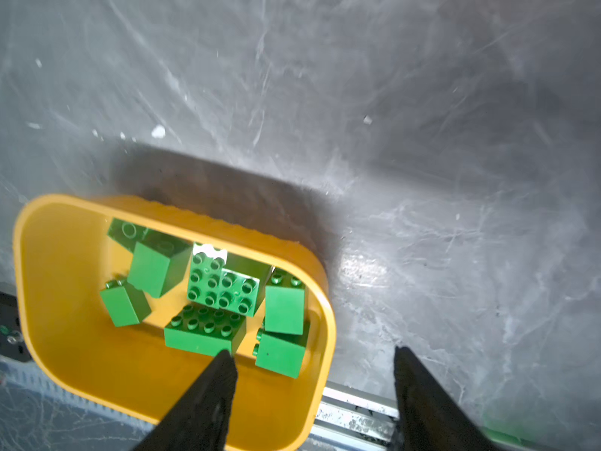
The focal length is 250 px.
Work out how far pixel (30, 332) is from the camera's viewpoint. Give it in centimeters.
Its depth is about 21.7cm.
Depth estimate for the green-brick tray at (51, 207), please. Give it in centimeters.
Maybe 18.8cm.
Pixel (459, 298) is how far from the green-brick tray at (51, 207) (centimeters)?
Best guess: 32.2cm.
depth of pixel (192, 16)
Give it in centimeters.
Maybe 19.3cm.
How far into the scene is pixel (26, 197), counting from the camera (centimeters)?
Looks like 26.6cm.
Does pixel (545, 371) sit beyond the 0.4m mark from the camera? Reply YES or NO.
NO.
